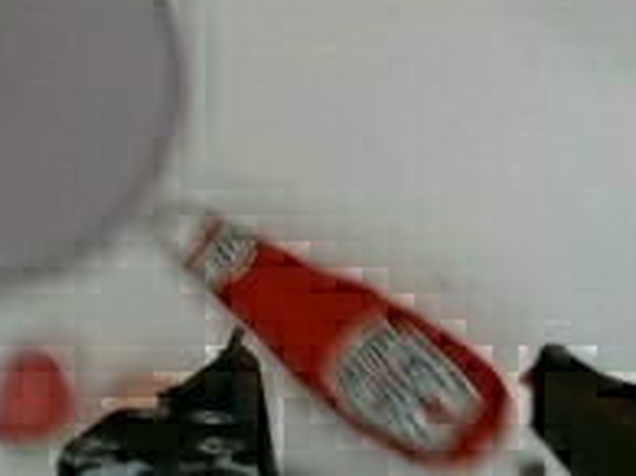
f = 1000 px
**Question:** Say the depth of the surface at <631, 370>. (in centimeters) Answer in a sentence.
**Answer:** It's about 57.4 centimetres away.

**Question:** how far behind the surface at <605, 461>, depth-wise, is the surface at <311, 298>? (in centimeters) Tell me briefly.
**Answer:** Roughly 35.3 centimetres.

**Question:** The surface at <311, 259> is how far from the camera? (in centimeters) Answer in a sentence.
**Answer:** That's 53.8 centimetres.

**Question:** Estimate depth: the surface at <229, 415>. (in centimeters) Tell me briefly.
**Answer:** 13.3 centimetres, roughly.

